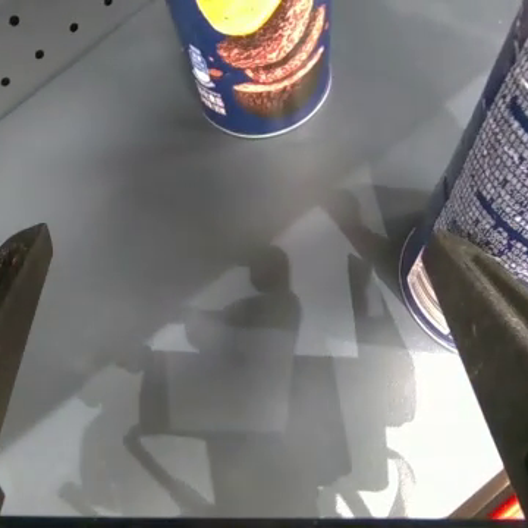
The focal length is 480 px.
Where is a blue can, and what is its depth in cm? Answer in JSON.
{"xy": [255, 41], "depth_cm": 17.0}
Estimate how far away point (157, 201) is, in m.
0.222
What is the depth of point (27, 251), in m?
0.111
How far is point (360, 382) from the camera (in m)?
0.174
